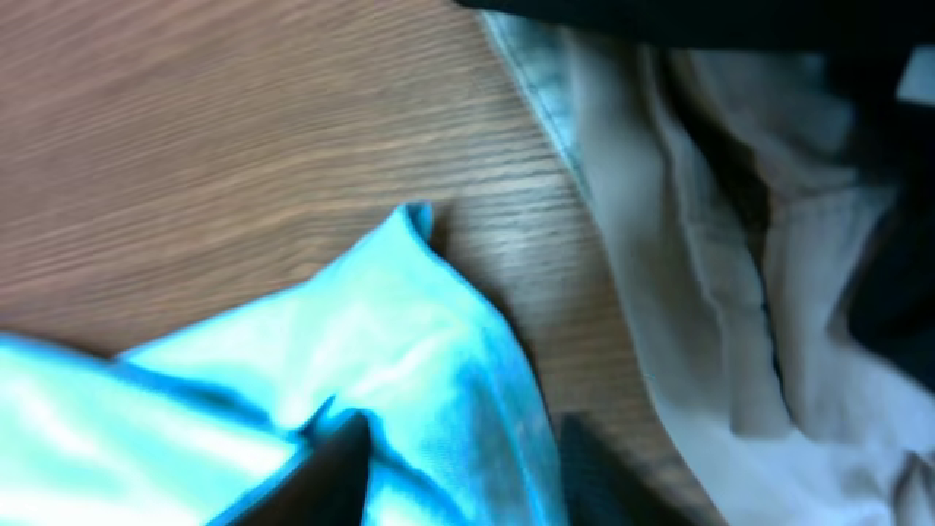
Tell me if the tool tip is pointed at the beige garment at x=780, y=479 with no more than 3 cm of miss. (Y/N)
N
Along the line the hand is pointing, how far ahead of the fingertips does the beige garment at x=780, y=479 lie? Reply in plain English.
The approach depth from the fingertips to the beige garment at x=780, y=479 is about 6 mm.
